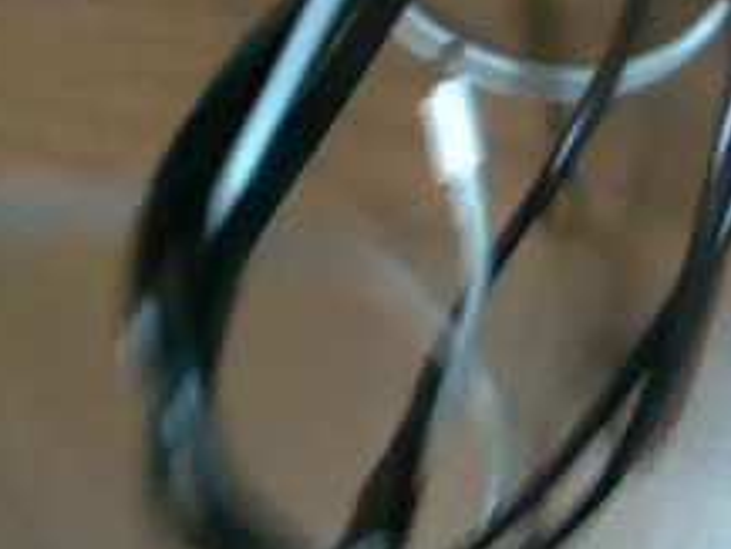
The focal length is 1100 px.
**I'd like the distance from the camera to the spot at pixel [695, 1].**
Approx. 20.8 centimetres.

**I'd like the distance from the camera to the spot at pixel [365, 281].**
Approx. 26.5 centimetres.

**I'd like the distance from the camera to the spot at pixel [520, 48].**
Approx. 23.2 centimetres.

**I'd like the distance from the camera to the spot at pixel [520, 217].**
Approx. 23.6 centimetres.

